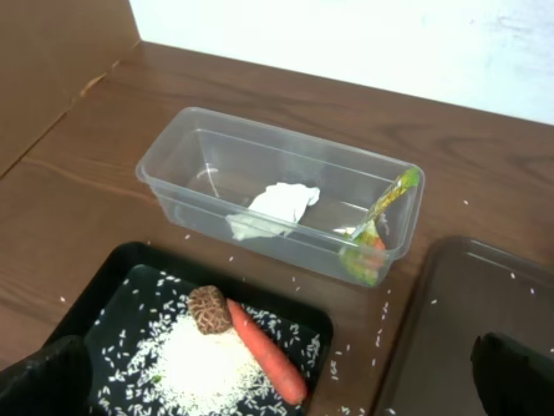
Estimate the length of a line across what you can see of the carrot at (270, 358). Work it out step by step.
Physical span ≈ 13.4 cm
Edge pixels: (228, 299), (301, 401)
Apparent span = √((301 − 228)² + (401 − 299)²) = 125 px
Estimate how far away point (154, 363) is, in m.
0.426
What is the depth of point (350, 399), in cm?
40.9
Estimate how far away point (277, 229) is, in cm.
44.0
